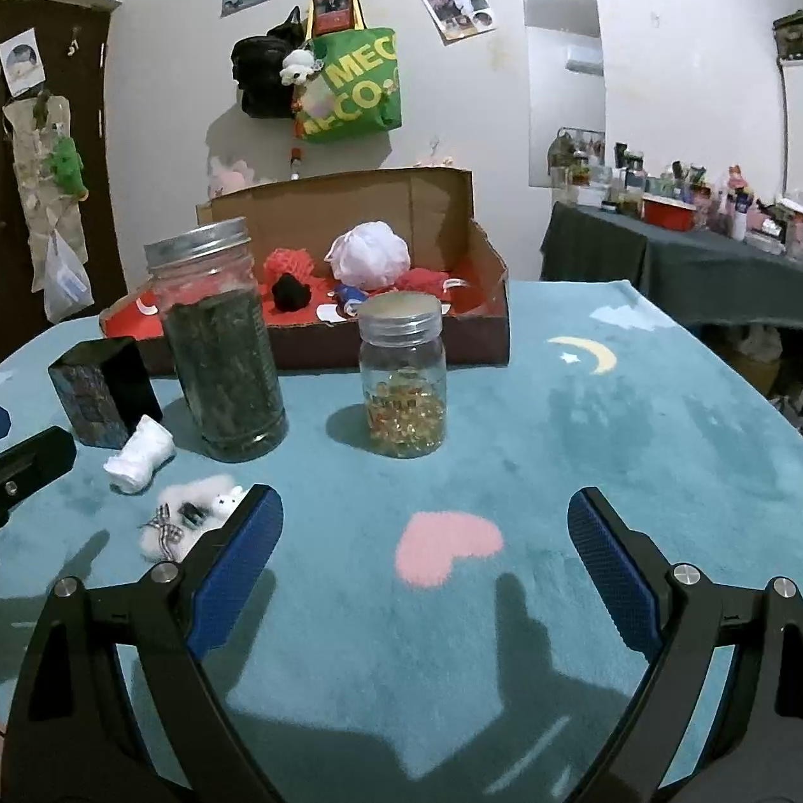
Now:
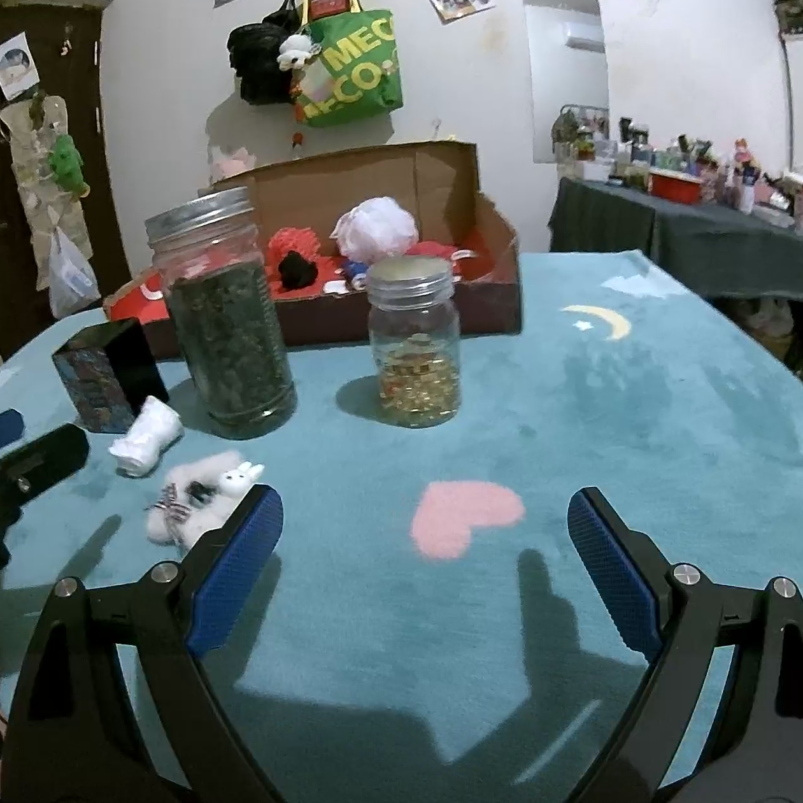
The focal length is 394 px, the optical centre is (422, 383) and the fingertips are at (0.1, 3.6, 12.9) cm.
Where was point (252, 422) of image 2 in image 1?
[244, 447]
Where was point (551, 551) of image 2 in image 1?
[528, 581]
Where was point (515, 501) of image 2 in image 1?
[496, 534]
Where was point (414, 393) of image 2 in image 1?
[401, 426]
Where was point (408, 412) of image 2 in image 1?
[395, 443]
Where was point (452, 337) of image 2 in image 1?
[439, 371]
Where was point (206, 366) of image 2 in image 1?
[200, 391]
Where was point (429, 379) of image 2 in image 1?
[416, 412]
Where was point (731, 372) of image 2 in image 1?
[715, 407]
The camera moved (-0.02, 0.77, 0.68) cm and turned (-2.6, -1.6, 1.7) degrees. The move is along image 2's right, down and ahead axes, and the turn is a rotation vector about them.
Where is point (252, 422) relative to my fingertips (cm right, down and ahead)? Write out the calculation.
Same point in image 1: (244, 447)
Lens distortion: too large to triangulate
Depth ≈ 19.6 cm
Right of the camera ≈ -9.1 cm
Down from the camera ≈ 2.1 cm
Offset = (right, down, depth) − fingertips = (-9.1, 2.1, 19.6) − (0.1, 3.6, 12.9) = (-9.2, -1.5, 6.7) cm
Is that point where the fingertips would close? no
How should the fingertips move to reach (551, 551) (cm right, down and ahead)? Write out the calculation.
Same point in image 1: (528, 581)
Lens distortion: too large to triangulate
Depth ≈ 13.0 cm
Right of the camera ≈ 4.7 cm
Down from the camera ≈ 6.2 cm
Offset = (right, down, depth) − fingertips = (4.7, 6.2, 13.0) − (0.1, 3.6, 12.9) = (4.6, 2.6, 0.1) cm
Is that point where the fingertips would close? no
